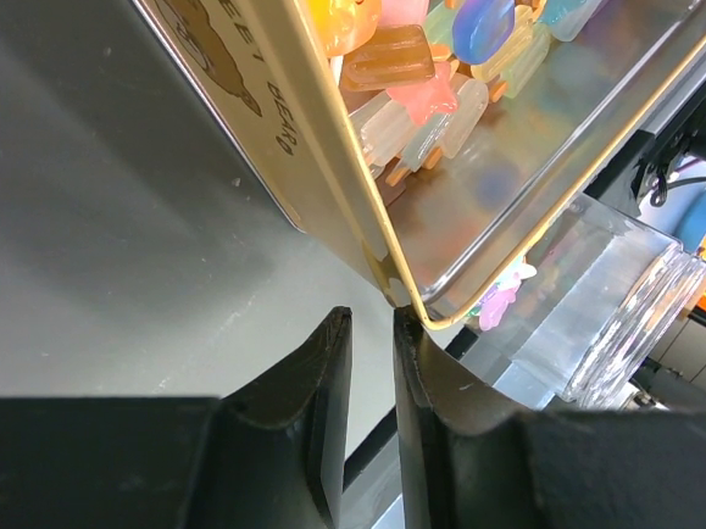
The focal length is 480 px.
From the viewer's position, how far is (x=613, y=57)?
167 millimetres

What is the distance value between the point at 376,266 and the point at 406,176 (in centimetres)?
5.6

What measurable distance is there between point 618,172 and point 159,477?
446 mm

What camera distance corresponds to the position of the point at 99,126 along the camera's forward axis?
98mm

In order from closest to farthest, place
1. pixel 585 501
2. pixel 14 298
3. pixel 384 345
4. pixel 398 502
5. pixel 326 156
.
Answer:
pixel 585 501 → pixel 326 156 → pixel 14 298 → pixel 384 345 → pixel 398 502

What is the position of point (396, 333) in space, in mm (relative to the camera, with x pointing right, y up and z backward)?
(11, -17, -120)

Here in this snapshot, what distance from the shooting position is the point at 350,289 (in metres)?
0.20

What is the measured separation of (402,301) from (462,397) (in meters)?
0.05

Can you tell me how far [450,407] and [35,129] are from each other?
0.09 metres

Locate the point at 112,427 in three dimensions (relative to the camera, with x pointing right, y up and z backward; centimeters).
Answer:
(-1.7, -1.1, -3.4)

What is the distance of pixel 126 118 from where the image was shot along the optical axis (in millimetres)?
101

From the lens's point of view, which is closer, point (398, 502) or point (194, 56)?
point (194, 56)

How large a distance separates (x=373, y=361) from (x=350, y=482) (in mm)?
132

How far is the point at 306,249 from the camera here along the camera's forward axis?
0.17 metres

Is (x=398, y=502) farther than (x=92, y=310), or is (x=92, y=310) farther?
(x=398, y=502)

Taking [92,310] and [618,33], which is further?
[618,33]

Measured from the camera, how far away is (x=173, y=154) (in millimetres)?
113

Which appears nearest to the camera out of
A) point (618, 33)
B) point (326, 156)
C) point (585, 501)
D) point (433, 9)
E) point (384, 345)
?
point (585, 501)

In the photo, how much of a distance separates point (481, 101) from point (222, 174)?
9.2cm

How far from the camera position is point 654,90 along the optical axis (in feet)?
0.51

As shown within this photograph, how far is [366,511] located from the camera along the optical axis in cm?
38.7

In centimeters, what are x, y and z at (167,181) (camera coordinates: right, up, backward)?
(-4.5, 2.0, -11.6)

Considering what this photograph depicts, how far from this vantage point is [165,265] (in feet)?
0.42
